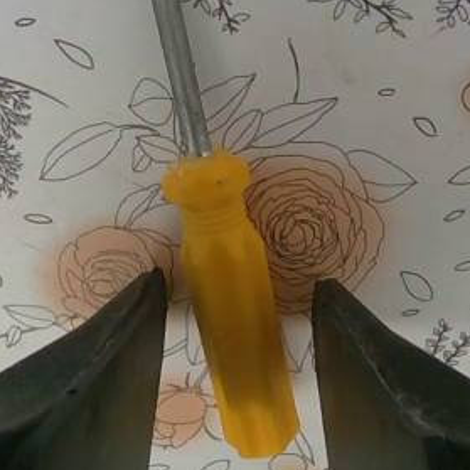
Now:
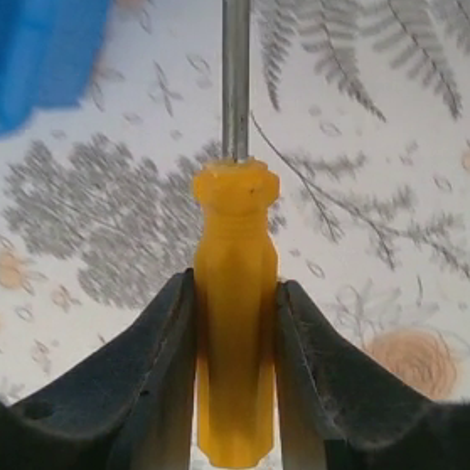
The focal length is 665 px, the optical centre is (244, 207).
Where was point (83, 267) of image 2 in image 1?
out of view
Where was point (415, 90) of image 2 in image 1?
out of view
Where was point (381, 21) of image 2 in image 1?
out of view
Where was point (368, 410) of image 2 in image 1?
on the gripper
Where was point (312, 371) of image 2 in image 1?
on the gripper
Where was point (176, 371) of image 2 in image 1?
on the gripper
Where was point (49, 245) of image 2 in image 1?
out of view
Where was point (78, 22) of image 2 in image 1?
out of view
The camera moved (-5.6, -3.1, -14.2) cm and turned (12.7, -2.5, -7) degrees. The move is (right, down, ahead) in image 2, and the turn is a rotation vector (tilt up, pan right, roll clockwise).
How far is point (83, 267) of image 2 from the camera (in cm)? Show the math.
Same point in image 1: out of view, so can't triangulate
Depth by eye ≈ 28.8 cm
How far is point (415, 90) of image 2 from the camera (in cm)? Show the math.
Same point in image 1: out of view, so can't triangulate
Depth by eye ≈ 26.4 cm
